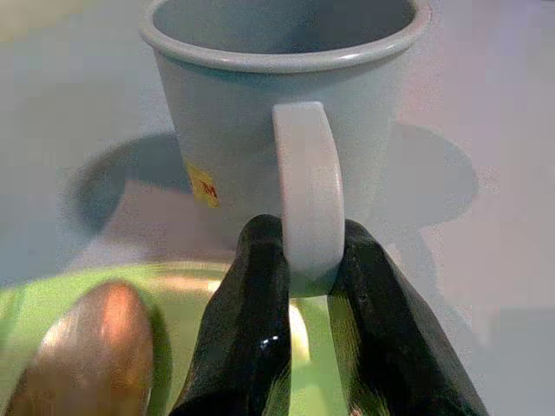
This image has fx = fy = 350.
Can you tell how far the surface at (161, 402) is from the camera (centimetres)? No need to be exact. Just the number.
11
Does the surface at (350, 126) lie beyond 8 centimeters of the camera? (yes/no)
yes
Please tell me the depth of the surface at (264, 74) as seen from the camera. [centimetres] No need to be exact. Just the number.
9
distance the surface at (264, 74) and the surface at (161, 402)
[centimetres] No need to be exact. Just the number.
11
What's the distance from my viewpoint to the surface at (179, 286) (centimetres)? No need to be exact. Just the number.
13
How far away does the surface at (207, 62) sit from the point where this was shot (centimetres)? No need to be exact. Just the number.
9
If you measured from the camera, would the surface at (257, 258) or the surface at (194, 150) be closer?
surface at (257, 258)
